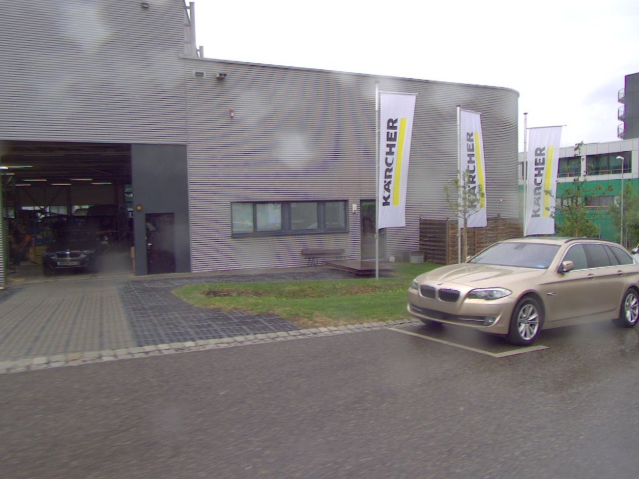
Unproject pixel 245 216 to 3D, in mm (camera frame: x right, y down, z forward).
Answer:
(-2865, -868, 18596)

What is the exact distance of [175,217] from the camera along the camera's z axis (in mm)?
17435

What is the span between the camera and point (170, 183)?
679 inches

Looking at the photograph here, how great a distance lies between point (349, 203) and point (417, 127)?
4.66 meters

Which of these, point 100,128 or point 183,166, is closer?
point 100,128

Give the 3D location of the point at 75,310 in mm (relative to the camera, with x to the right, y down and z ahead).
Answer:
(-4300, 1192, 8424)

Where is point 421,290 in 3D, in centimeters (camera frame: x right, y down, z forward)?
(147, 71, 707)

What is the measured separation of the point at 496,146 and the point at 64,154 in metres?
20.1

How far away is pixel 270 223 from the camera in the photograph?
1909 cm

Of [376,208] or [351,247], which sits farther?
[351,247]

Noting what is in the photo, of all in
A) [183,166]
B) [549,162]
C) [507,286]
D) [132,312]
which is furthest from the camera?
[549,162]

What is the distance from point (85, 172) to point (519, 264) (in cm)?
3470

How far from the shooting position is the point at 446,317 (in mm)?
6924

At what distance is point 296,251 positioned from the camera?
19.4m

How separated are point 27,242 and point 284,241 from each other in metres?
12.1

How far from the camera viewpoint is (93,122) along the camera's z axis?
16.0 metres

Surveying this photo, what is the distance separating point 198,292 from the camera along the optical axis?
10.4 metres

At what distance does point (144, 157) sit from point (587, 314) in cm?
1436

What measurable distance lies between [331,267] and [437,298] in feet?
34.9

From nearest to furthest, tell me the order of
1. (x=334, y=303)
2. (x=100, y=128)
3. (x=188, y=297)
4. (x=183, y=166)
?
(x=334, y=303) → (x=188, y=297) → (x=100, y=128) → (x=183, y=166)

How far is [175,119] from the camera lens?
56.4 ft

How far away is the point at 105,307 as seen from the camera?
8568 mm

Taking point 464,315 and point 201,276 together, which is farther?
point 201,276
